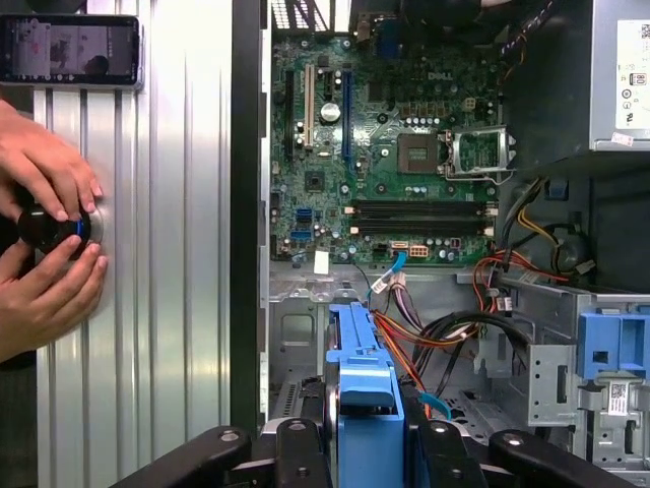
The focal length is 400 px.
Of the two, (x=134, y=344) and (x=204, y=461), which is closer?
(x=204, y=461)

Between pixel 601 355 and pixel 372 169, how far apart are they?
0.867 ft

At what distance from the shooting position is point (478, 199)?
0.432 m

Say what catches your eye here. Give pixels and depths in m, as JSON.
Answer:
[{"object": "small black round knob", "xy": [51, 227], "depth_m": 0.410}, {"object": "green motherboard", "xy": [386, 153], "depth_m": 0.429}]

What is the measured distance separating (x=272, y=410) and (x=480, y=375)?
0.773 feet

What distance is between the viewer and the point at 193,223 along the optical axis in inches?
17.92

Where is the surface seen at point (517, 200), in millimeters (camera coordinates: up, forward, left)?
(51, 425, -205)

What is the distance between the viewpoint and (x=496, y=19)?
0.339m

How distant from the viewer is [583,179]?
43.7cm

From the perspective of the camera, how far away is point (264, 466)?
4.00 inches

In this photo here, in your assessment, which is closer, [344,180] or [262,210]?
[262,210]

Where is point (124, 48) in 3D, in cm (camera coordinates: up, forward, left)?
(22.0, 43.6, 22.0)

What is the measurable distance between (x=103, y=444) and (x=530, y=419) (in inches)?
17.95

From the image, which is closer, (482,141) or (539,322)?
(539,322)

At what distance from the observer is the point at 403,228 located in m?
0.428

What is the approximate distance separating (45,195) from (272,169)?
0.746 ft

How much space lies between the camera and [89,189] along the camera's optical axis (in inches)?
17.15

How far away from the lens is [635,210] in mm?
371
